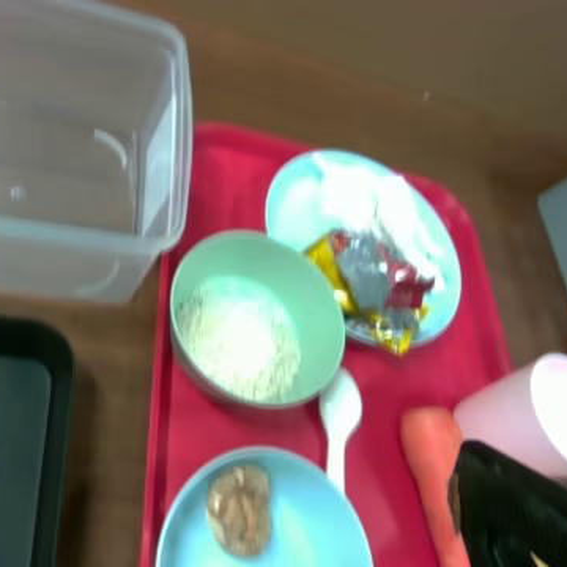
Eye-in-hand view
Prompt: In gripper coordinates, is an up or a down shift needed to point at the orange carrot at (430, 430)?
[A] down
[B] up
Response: A

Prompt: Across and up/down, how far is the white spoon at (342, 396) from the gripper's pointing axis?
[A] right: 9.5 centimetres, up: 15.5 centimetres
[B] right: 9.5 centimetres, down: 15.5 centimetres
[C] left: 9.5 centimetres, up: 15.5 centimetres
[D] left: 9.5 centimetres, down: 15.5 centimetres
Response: B

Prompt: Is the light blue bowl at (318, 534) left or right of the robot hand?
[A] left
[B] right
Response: B

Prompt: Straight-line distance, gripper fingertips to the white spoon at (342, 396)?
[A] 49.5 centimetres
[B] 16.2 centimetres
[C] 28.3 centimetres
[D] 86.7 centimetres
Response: C

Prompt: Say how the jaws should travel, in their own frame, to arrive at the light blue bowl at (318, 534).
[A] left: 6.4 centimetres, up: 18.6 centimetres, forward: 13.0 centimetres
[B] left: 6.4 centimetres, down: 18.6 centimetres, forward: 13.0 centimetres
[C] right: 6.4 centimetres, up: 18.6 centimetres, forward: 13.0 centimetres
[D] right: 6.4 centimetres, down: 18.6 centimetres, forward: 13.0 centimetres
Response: D

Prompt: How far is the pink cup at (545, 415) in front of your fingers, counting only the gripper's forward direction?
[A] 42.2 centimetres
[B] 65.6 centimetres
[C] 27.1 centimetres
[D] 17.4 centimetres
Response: D

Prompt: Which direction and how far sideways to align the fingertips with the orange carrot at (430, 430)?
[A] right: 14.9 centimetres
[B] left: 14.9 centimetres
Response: A

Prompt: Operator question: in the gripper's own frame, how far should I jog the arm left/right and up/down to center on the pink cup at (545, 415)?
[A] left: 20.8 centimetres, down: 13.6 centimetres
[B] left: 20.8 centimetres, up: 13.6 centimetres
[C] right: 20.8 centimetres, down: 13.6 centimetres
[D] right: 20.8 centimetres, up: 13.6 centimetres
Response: C

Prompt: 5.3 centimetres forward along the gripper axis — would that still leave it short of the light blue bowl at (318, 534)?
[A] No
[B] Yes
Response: B

